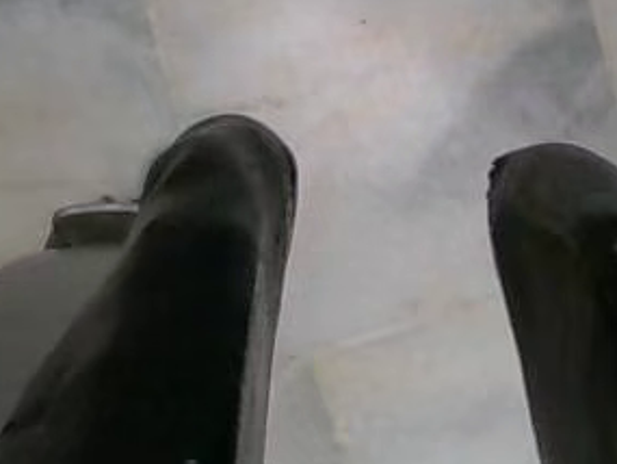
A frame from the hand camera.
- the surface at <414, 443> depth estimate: 64.6 cm
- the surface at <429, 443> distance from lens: 64.6 cm
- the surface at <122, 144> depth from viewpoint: 60.6 cm
